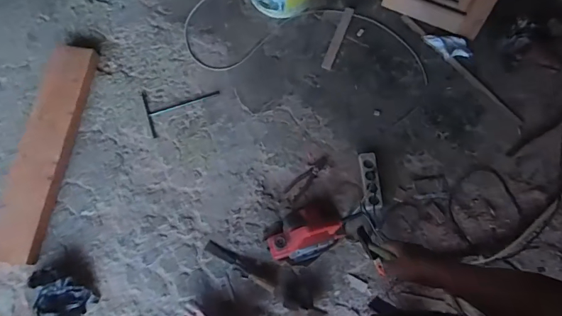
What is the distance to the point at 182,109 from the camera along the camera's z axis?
155.7 centimetres

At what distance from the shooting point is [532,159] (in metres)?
1.460

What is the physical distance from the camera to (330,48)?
1609 mm

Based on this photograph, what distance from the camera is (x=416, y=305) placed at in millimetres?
1339

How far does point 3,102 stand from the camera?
60.79 inches

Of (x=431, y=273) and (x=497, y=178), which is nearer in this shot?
(x=431, y=273)

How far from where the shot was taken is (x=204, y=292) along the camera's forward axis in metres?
1.365

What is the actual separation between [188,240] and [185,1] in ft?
3.220

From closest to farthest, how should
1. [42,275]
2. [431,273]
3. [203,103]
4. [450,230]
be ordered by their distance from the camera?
1. [431,273]
2. [42,275]
3. [450,230]
4. [203,103]

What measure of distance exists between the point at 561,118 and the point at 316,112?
2.845 ft

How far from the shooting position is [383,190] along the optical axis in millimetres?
1474

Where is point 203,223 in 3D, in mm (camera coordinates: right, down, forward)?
(-275, 232, 1426)

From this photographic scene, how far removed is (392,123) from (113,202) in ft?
3.492

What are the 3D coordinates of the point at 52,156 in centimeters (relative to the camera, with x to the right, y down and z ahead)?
(-80.2, -0.6, 141.9)

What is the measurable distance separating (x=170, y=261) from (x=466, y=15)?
56.40 inches

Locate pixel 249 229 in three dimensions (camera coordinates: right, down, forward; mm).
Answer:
(-111, 250, 1417)

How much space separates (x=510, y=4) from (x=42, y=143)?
5.714 feet

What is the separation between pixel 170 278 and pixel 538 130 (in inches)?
55.05

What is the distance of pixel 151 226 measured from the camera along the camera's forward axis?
1.426m

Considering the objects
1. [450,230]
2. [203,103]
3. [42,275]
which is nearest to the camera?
[42,275]

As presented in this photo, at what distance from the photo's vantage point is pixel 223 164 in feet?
4.886

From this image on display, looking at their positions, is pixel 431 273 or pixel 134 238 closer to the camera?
pixel 431 273
